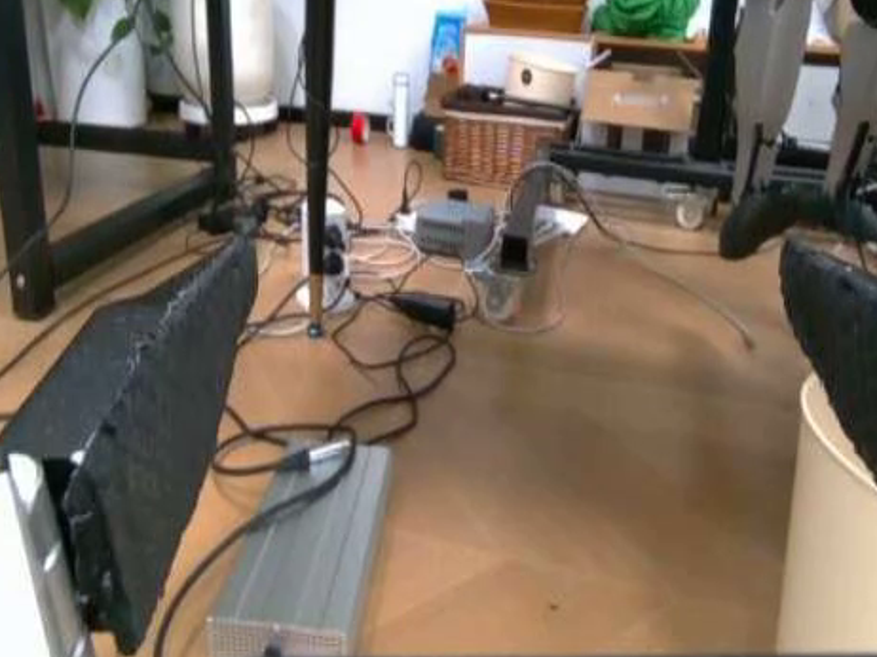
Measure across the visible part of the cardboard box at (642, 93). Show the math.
True size ≈ 20.2 cm
Endpoints: (639, 127), (645, 67)
Apparent size = sqrt((645 - 639)^2 + (127 - 67)^2) = 60 px
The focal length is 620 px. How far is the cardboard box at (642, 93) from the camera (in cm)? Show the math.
Depth = focal length * true size / apparent size = 620 * 20.2 / 60 = 208.7 cm
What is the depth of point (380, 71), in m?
2.772
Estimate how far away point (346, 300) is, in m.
1.306
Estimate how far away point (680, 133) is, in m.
2.057
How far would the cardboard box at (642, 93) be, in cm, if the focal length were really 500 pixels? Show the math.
Depth = focal length * true size / apparent size = 500 * 20.2 / 60 = 168.3 cm
